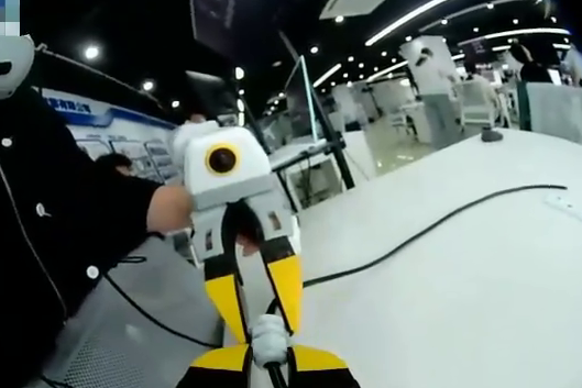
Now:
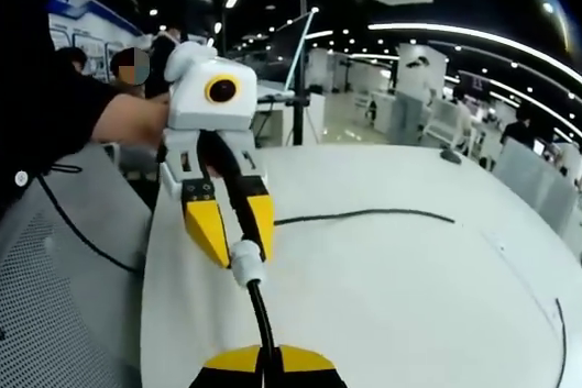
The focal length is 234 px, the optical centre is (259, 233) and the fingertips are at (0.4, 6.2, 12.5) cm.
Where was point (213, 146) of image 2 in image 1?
[242, 216]
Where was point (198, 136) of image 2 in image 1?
[224, 211]
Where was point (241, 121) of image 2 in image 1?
[256, 184]
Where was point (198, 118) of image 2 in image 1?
[214, 193]
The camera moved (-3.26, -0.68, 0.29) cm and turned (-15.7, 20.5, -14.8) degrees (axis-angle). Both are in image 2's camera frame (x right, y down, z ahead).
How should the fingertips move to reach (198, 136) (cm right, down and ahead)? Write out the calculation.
In image 1: (224, 211)
Lens distortion: too large to triangulate
Estimated depth ≈ 19.0 cm
Right of the camera ≈ -5.5 cm
Down from the camera ≈ -8.6 cm
Offset = (right, down, depth) − fingertips = (-5.5, -8.6, 19.0) − (0.4, 6.2, 12.5) = (-5.9, -14.8, 6.5) cm
Between the fingers? no
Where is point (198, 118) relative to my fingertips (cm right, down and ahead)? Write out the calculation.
In image 1: (214, 193)
Lens distortion: too large to triangulate
Estimated depth ≈ 17.5 cm
Right of the camera ≈ -5.2 cm
Down from the camera ≈ -9.7 cm
Offset = (right, down, depth) − fingertips = (-5.2, -9.7, 17.5) − (0.4, 6.2, 12.5) = (-5.6, -15.9, 5.0) cm
Between the fingers? no
